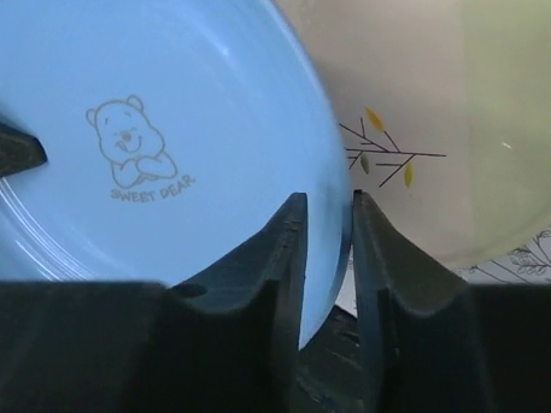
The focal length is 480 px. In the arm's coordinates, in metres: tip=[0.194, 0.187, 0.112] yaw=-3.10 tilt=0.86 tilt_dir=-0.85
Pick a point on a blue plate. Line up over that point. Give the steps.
Blue plate: pixel (110, 33)
Where the gripper would land: (450, 143)
Offset right in the picture ~ -0.077 m
Offset up in the picture ~ 0.052 m
Picture right, in the arm's axes = (cos(yaw), sin(yaw)) = (cos(-3.10), sin(-3.10)) = (-0.999, -0.042)
Picture up, in the arm's axes = (-sin(yaw), cos(yaw)) = (0.042, -0.999)
Move = offset right * picture right + offset up * picture up = -0.077 * (-0.999, -0.042) + 0.052 * (0.042, -0.999) = (0.079, -0.049) m
Target = tip + move = (0.194, 0.187) + (0.079, -0.049) = (0.273, 0.138) m
Distance to move = sqrt(0.079**2 + (-0.049)**2) = 0.093 m
Lined up before moving (within 0.02 m)? 0.093 >= 0.02, so no
